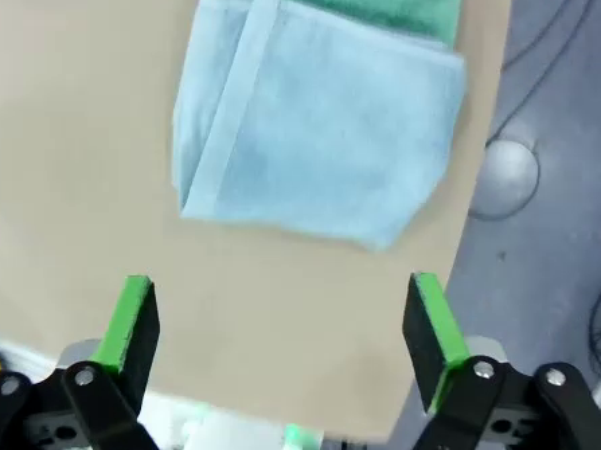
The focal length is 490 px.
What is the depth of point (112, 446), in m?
0.078
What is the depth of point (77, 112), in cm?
41.5
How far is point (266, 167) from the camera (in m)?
0.324
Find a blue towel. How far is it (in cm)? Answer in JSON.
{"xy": [315, 118], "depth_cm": 31.3}
